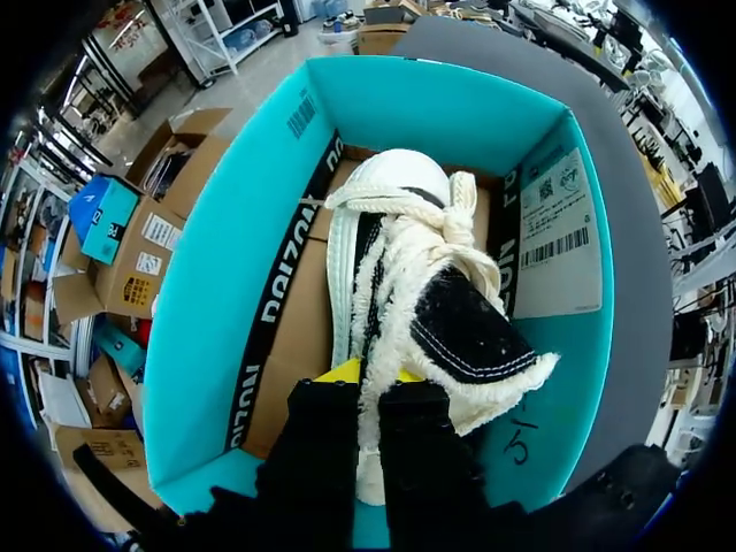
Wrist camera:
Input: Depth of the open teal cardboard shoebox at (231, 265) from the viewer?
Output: 135 millimeters
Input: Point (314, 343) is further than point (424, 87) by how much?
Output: 72 millimeters
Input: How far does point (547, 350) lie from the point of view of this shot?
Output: 118 millimeters
